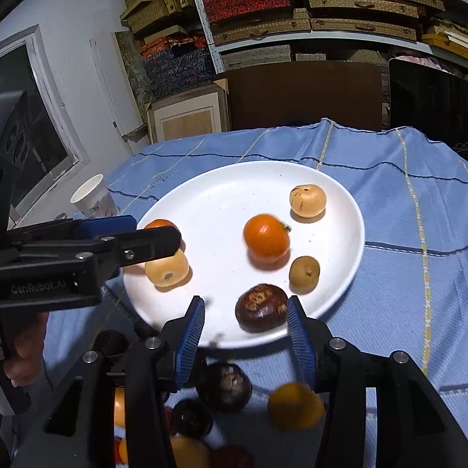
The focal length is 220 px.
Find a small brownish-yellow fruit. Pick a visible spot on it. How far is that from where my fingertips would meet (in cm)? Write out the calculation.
Where the fingertips would meet: at (248, 306), depth ≈ 12.9 cm
Small brownish-yellow fruit: at (308, 200), depth ≈ 22.2 cm
Ahead = object depth − fingertip depth = 22.2 − 12.9 = 9.3 cm
Right of the fingertips ≈ 6.3 cm
Down from the fingertips ≈ -8.3 cm
Total distance = √(ahead² + right² + down²) = √(9.3² + 6.3² + (-8.3)²) = 14.0 cm
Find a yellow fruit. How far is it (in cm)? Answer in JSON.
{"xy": [294, 408], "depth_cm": 10.6}
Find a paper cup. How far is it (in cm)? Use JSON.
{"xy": [92, 198], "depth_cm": 28.8}
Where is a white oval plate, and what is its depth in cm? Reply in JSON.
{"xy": [212, 207], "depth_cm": 29.5}
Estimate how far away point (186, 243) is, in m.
0.26
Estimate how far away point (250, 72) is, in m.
0.92
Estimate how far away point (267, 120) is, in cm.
108.5
